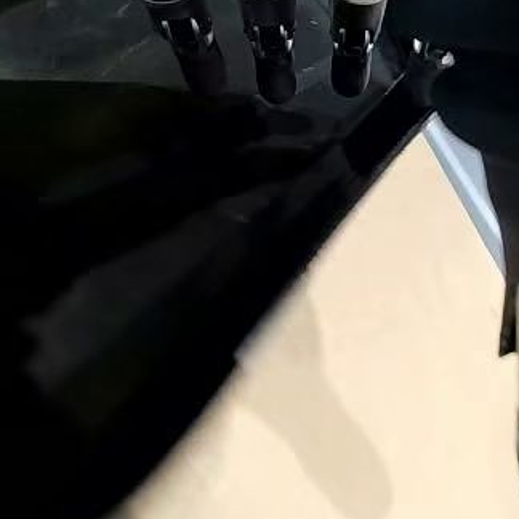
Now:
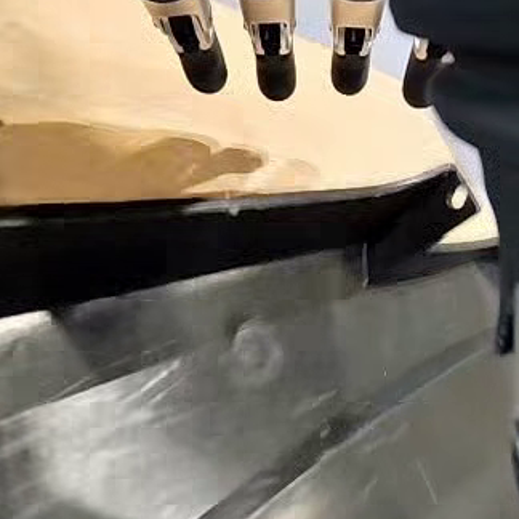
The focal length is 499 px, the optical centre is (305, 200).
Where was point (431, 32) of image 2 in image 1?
on the gripper
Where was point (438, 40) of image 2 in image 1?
on the gripper
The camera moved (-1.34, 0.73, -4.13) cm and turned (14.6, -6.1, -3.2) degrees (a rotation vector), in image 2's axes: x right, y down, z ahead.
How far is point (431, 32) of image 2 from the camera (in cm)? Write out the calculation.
Same point in image 1: it moves with the camera, so can't triangulate
Depth ≈ 6.2 cm
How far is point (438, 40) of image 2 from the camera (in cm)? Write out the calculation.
Same point in image 1: it moves with the camera, so can't triangulate
Depth ≈ 6.2 cm
